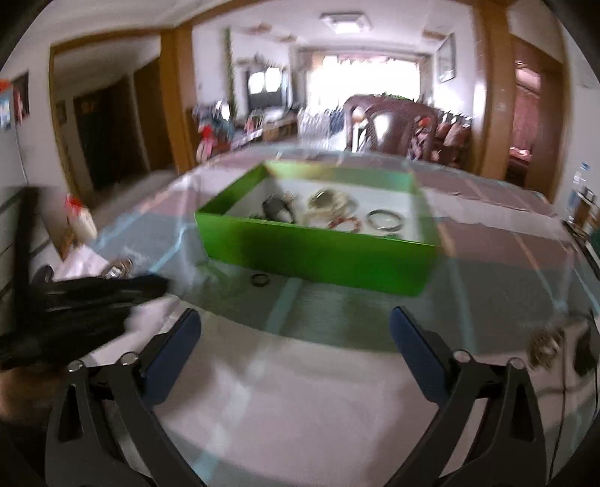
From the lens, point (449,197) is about 41.8 cm away.
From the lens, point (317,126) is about 445.4 cm away.
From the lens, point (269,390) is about 16.5 cm away.
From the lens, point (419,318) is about 21.2 cm away.
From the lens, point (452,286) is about 24.1 cm away.
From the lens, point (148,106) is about 270.2 cm away.
